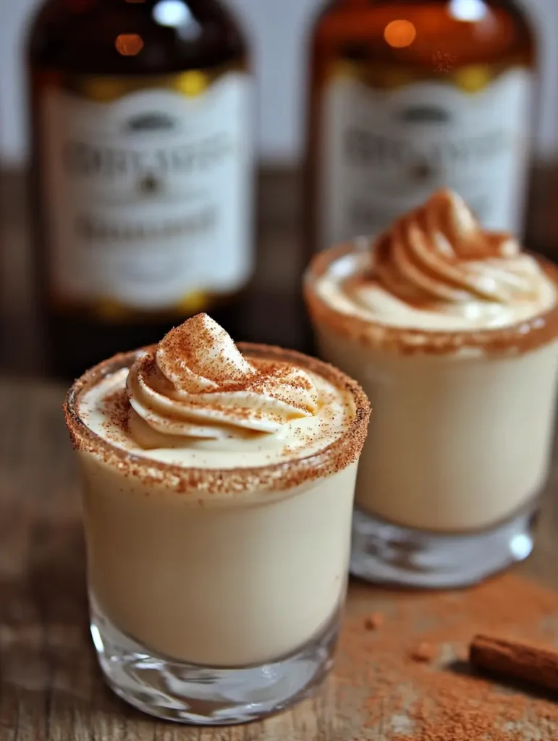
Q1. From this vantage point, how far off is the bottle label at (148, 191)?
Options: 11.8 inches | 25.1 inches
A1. 25.1 inches

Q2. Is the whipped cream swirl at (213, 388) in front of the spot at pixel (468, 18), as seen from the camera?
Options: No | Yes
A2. Yes

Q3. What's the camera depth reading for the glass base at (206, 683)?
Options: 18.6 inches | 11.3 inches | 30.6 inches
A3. 18.6 inches

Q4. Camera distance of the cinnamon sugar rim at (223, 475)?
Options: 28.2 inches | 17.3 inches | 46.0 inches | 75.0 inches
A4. 17.3 inches

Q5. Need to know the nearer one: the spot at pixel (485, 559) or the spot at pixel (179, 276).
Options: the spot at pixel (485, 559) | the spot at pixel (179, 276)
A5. the spot at pixel (485, 559)

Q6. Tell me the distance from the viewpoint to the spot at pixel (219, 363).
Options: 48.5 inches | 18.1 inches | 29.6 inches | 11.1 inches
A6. 18.1 inches

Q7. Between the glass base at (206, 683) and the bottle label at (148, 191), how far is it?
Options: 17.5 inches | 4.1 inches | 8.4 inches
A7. 8.4 inches

